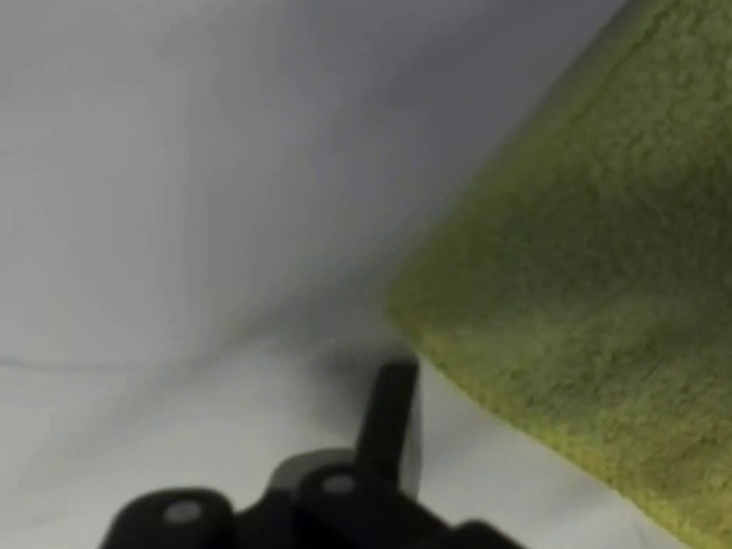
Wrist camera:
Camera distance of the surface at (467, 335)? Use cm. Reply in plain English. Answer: Around 15.5 cm.
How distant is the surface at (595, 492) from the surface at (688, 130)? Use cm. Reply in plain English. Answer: About 7.1 cm, straight-line.
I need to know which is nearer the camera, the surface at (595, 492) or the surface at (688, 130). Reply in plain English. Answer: Looks like the surface at (688, 130).
